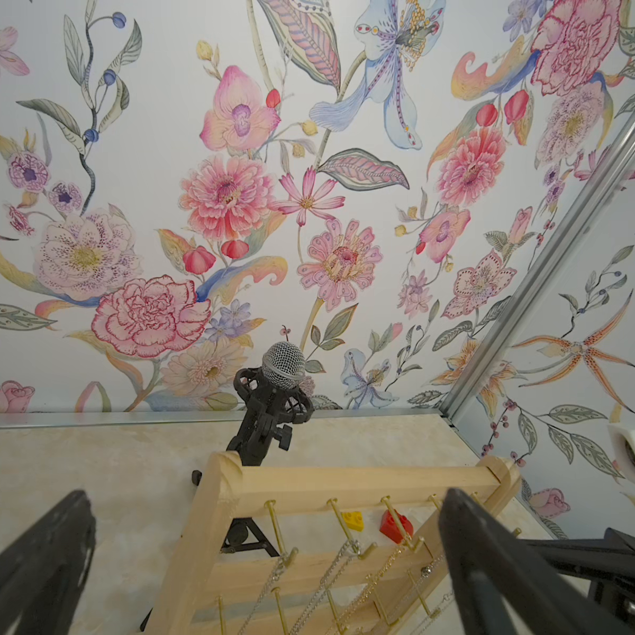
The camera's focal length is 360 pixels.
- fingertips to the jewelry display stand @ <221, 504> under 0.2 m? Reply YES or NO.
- YES
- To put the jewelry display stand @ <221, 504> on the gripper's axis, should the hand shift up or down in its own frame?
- down
